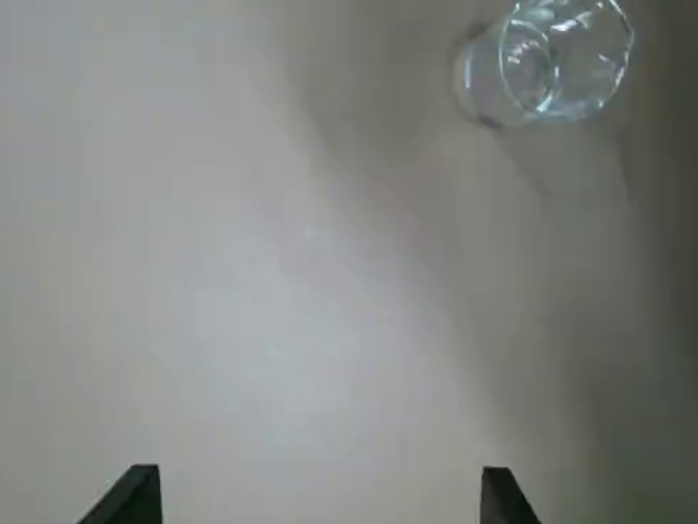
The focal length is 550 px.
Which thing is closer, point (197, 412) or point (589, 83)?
point (589, 83)

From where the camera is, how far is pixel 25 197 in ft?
1.613

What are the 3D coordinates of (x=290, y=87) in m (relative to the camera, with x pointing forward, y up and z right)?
(0.489, 0.152, -0.052)

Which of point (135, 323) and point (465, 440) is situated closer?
point (135, 323)

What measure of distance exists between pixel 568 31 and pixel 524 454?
1.372 ft

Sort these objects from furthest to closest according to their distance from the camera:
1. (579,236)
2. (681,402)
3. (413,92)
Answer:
(681,402) → (579,236) → (413,92)

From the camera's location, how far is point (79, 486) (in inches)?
21.46

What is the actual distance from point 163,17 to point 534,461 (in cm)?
56.1

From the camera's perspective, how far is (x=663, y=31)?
1.634 feet

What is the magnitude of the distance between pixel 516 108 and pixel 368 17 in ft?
0.507

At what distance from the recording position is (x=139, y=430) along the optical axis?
1.764 feet

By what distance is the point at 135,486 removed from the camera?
0.402 ft

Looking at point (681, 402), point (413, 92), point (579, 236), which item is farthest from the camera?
point (681, 402)

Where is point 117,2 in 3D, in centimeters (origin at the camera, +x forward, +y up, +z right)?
(46.9, 21.7, -19.4)

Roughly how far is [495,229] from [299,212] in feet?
0.612

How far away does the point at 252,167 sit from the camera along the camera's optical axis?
49.9 centimetres

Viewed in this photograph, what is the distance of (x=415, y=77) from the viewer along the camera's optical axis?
1.622 ft

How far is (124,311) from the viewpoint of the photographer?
20.29 inches

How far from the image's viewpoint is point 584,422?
1.860 ft

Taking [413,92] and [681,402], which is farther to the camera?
[681,402]

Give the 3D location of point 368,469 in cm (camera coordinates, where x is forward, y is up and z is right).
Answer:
(56.1, -21.9, 2.1)

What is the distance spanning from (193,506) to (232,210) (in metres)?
0.314

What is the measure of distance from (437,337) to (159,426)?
293mm
